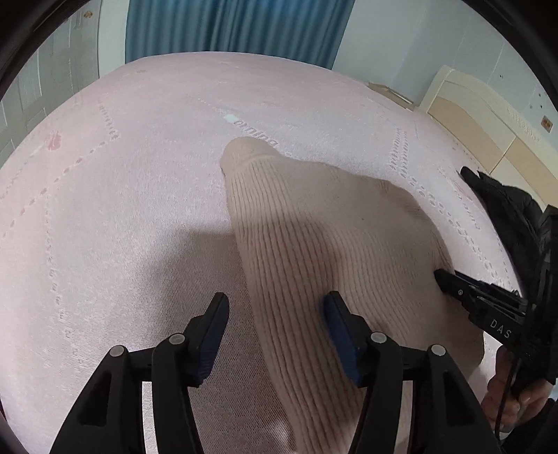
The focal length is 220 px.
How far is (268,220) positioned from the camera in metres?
0.143

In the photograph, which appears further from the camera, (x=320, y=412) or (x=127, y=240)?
(x=127, y=240)

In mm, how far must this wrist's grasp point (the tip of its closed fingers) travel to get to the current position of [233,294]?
39

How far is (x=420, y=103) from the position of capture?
4.210ft

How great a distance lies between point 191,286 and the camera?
14.9cm

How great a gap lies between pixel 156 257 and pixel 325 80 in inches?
38.06

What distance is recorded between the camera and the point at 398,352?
2.47 inches

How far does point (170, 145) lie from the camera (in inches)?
9.40

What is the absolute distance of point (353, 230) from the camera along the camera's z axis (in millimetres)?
153

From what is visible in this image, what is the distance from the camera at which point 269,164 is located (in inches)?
6.88

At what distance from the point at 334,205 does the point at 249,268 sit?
8.4cm

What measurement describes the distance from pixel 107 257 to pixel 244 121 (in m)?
0.282

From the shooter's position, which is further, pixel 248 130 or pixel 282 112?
pixel 282 112

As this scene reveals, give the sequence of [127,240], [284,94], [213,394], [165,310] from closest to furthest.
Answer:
[213,394], [165,310], [127,240], [284,94]

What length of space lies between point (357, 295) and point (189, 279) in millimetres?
119

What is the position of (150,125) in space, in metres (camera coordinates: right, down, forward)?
(-0.199, -0.184, 0.261)

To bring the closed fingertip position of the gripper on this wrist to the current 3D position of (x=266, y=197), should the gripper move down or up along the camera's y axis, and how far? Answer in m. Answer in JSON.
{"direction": "up", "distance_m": 0.067}

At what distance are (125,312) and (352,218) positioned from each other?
0.618 ft

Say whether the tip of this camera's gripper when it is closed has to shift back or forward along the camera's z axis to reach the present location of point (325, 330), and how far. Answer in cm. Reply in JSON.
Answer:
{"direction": "back", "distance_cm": 2.6}

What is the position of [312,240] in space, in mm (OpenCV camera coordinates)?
(23, -1, 135)

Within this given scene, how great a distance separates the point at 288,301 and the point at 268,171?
10.7 centimetres

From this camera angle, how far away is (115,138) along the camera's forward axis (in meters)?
0.232

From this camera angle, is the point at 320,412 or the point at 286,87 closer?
the point at 320,412

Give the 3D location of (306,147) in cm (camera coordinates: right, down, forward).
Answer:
(4.6, -14.0, 29.6)

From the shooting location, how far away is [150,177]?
200 mm

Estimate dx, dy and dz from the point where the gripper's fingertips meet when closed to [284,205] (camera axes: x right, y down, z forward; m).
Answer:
(0.006, -0.061, 0.018)

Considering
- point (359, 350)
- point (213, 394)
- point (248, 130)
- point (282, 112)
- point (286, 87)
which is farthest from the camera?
point (286, 87)
